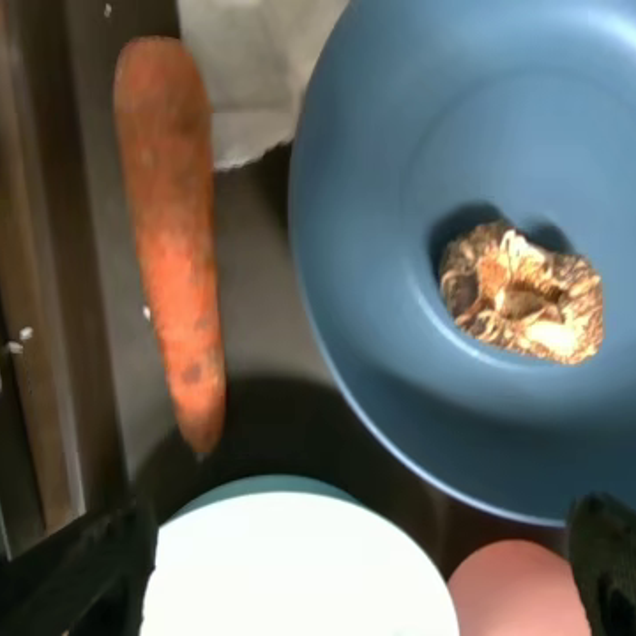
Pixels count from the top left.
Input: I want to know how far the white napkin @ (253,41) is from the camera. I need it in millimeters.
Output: 197
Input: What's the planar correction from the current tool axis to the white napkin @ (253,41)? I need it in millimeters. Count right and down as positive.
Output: -39, -71
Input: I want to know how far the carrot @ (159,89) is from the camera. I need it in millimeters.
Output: 168
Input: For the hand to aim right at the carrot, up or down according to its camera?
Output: up
